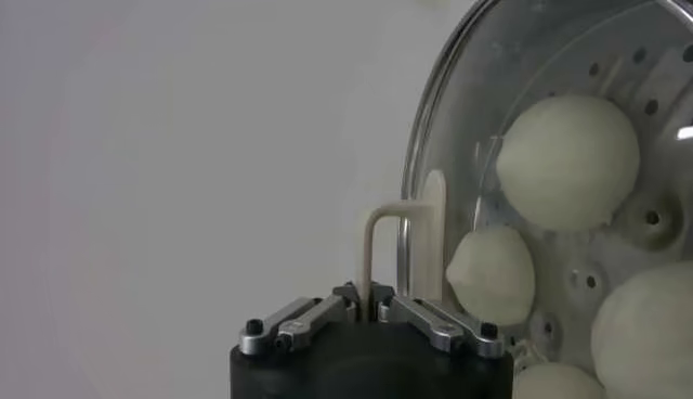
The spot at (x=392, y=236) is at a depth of 46.3 cm.
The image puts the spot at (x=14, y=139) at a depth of 40.9 cm.
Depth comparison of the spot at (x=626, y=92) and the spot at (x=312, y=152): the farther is the spot at (x=312, y=152).
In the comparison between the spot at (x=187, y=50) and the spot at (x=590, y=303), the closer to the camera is the spot at (x=590, y=303).
